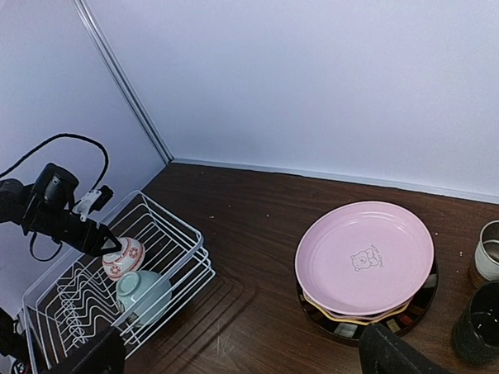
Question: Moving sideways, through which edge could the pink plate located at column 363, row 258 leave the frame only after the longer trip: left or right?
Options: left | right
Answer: left

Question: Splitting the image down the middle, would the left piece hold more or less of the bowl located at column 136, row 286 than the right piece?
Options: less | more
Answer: more

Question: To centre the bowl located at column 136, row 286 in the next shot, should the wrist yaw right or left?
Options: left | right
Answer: left

